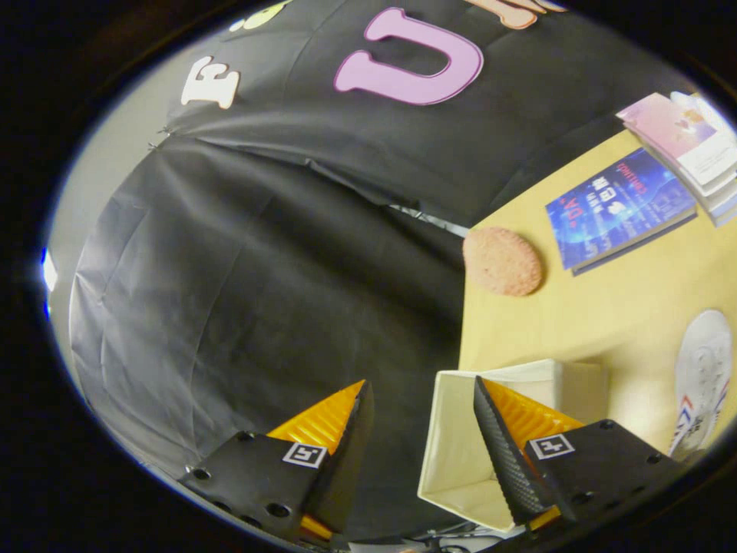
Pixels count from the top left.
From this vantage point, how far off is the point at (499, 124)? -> 43.7 centimetres
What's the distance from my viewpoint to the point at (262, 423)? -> 45.0 centimetres
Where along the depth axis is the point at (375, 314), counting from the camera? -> 62.2 centimetres
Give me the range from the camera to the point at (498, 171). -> 56.5 centimetres
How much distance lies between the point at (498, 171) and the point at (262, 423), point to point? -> 93.9 centimetres
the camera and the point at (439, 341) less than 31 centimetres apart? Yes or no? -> no
